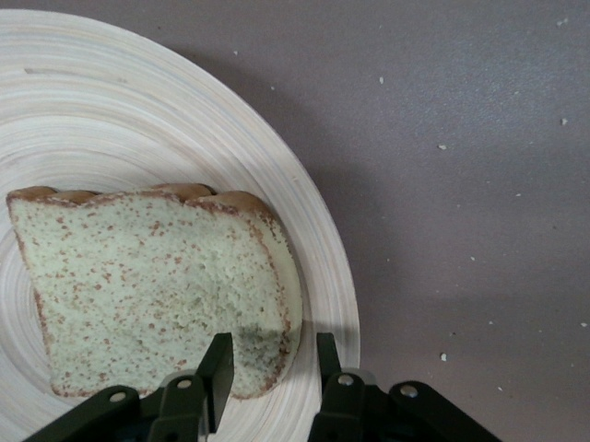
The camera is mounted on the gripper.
| camera depth of the bread at pixel (157, 286) (cm) | 16.7 |
| the spot at (264, 204) observed depth (cm) | 16.1 |
| the spot at (58, 103) camera range (cm) | 16.7 |
| depth to the spot at (398, 223) (cm) | 18.8 |
